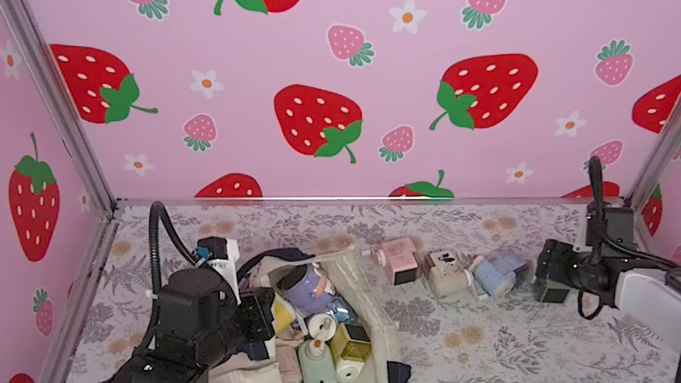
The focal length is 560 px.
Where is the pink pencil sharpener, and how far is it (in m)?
(400, 253), 1.076 m
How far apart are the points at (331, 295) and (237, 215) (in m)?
0.391
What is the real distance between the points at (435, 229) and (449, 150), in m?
0.169
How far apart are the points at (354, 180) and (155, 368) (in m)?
0.737
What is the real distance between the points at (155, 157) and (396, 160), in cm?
51.4
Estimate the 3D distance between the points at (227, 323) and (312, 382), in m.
0.260
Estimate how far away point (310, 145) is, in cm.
116.7
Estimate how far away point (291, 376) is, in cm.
87.8
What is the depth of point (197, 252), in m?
0.698
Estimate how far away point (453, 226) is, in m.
1.202
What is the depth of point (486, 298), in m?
1.072
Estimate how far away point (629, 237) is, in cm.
77.6
